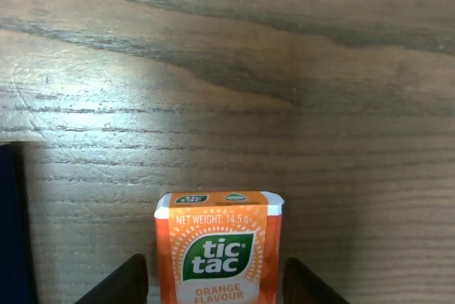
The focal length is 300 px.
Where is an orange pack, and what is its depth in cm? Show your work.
Pixel: (218, 227)
Edge pixels: (158, 260), (278, 260)
Span in pixels = 278 - 158 = 120 px
Physical span ≈ 3.7 cm
Distance from the camera = focal length · physical span / span in pixels = 300 · 3.7 / 120 = 9.2 cm
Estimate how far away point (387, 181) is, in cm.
11.1
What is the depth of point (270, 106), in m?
0.101
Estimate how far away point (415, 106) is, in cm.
10.7
